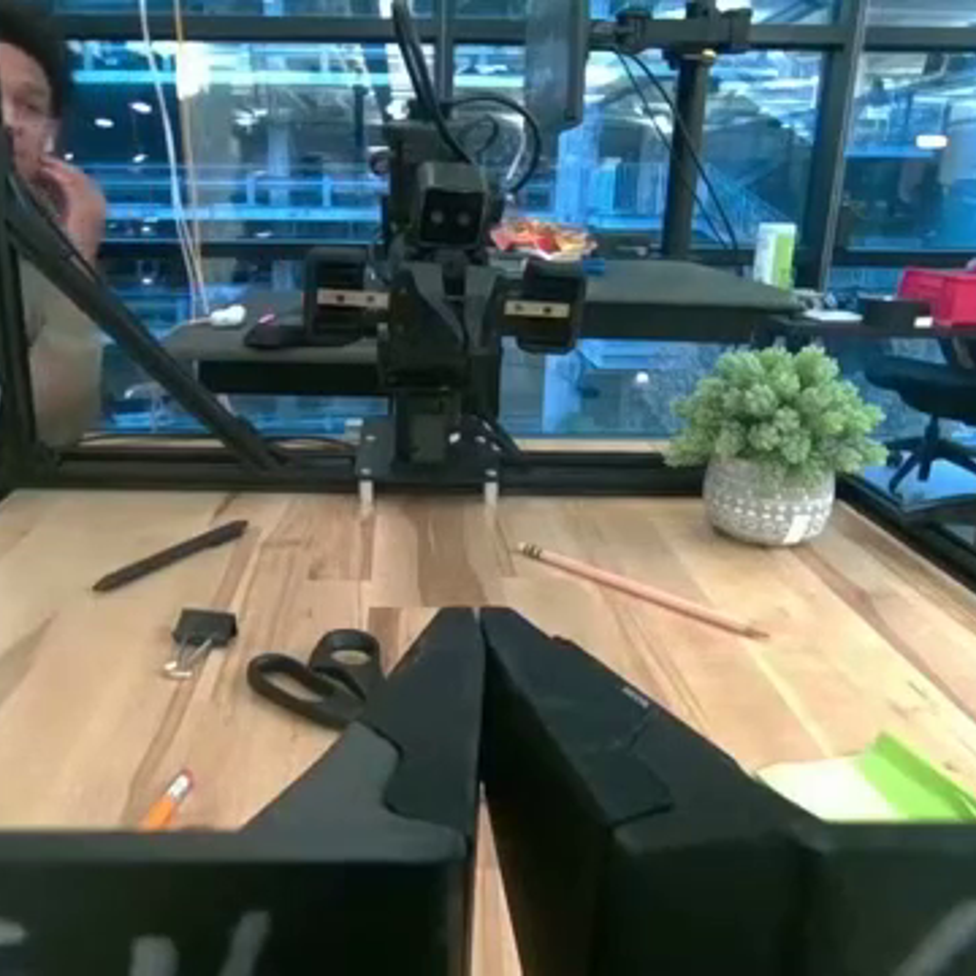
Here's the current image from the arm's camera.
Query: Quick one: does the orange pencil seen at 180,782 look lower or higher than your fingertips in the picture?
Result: Lower
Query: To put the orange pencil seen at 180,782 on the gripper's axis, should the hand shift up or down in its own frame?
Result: Down
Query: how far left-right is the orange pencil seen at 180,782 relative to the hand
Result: Left: 10.9 centimeters
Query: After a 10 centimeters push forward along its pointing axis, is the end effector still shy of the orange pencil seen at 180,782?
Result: Yes
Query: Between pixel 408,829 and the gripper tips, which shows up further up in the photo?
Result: The gripper tips
